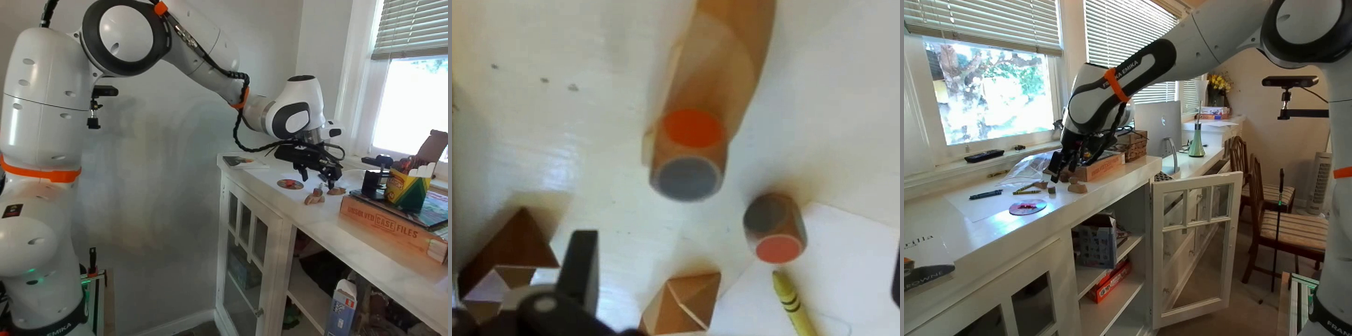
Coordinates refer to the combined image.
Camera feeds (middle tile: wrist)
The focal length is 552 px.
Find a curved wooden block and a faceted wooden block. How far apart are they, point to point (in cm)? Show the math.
Curved wooden block: at (723, 47), depth ≈ 13.7 cm
Faceted wooden block: at (681, 307), depth ≈ 24.1 cm
Difference across the image ≈ 8.7 cm
Depth difference = 24.1 - 13.7 = 10.4 cm
Straight-line distance = √(difference across the image² + depth difference²) = √(8.7² + 10.4²) = 13.6 cm
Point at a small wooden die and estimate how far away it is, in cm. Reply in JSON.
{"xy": [775, 227], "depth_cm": 19.7}
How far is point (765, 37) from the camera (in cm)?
14.1
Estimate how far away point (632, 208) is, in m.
0.217
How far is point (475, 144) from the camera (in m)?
0.197
